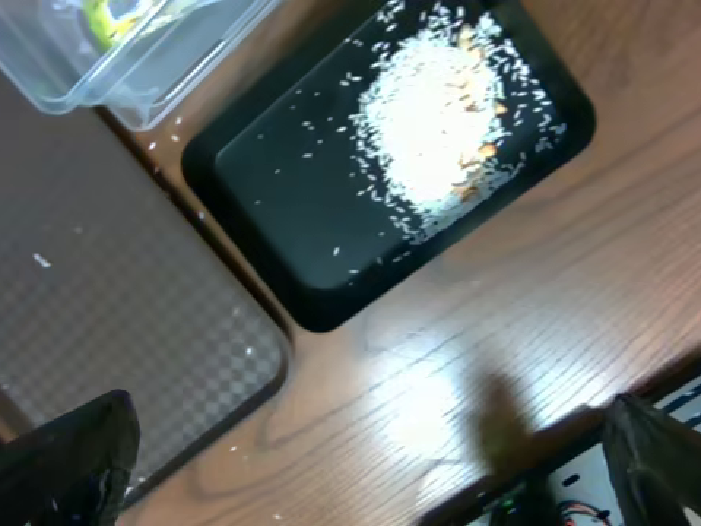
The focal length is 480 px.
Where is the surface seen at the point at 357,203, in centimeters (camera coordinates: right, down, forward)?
(0.6, -4.9, 39.5)

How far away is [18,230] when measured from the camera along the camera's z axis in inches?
17.90

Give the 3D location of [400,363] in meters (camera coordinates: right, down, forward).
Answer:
(0.045, 0.088, 0.416)

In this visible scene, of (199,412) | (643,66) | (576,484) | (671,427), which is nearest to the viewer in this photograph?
(671,427)

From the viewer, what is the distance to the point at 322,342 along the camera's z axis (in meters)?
0.425

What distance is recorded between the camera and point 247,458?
1.514 feet

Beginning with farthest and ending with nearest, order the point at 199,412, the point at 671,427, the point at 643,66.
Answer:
the point at 199,412 > the point at 643,66 > the point at 671,427

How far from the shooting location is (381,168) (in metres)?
0.386

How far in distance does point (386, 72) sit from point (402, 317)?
0.201 m

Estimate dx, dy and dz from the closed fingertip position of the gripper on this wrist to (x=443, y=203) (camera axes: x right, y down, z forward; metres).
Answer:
(0.073, -0.082, 0.288)

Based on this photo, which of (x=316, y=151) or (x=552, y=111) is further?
(x=316, y=151)

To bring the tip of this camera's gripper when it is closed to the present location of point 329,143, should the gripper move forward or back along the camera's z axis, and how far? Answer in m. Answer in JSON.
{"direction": "forward", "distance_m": 0.295}

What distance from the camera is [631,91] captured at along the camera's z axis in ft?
1.132

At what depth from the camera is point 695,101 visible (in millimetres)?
339

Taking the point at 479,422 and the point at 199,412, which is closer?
the point at 479,422

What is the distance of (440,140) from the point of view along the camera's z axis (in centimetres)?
37.4

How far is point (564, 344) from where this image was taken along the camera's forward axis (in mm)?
389

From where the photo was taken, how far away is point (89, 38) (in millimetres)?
404

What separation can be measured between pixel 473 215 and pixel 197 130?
243 mm

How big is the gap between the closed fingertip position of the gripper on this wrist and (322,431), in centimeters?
37.0

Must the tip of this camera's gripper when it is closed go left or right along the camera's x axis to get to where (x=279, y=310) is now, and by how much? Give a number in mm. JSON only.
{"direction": "left", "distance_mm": 65}

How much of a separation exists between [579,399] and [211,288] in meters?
0.335

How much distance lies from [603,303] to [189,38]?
400mm

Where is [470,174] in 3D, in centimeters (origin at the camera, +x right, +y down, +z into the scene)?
(9.7, -7.0, 37.5)

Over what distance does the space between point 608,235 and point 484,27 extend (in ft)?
0.619

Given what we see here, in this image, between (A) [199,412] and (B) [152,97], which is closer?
(B) [152,97]

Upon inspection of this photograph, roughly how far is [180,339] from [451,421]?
0.259 m
